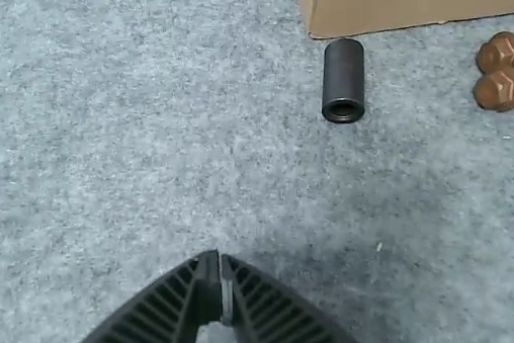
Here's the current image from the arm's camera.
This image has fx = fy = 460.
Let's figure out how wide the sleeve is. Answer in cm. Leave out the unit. 1.8
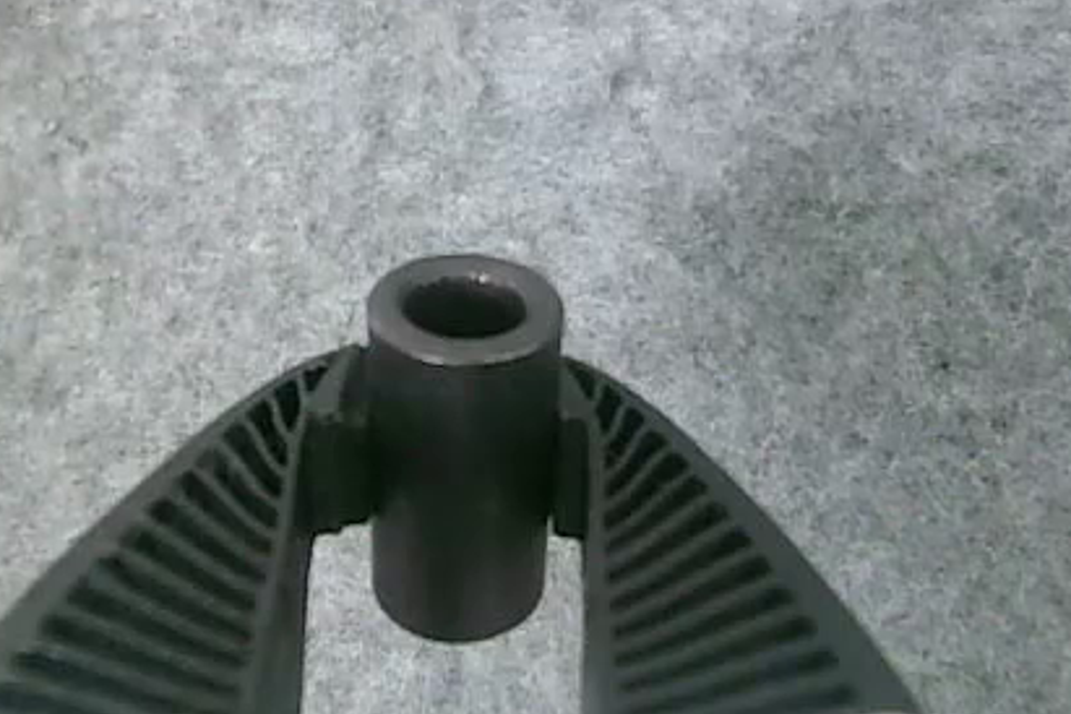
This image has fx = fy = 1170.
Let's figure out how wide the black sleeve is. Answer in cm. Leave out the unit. 2.0
